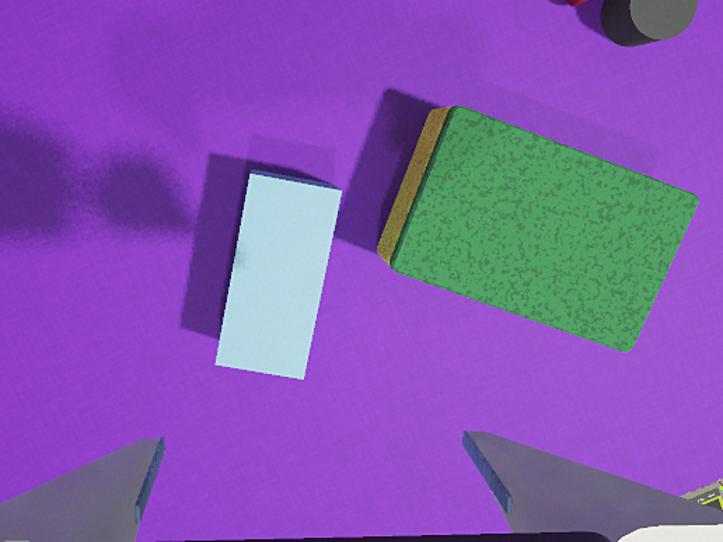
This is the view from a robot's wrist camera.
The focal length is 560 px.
| end effector tip to the sponge seen at 534,227 distance | 14 cm |
| fingertips to the cap seen at 649,9 along approach axis | 10 cm |
| wrist cam up-down from the tool axis to the block seen at 278,273 | up by 2 cm |
| closer_to_gripper point 402,42 vs point 579,328 | point 579,328 |
| the cap seen at 649,9 in-plane gripper correction | right by 15 cm / up by 13 cm |
| TCP to the block seen at 278,273 along tool axis | 10 cm |
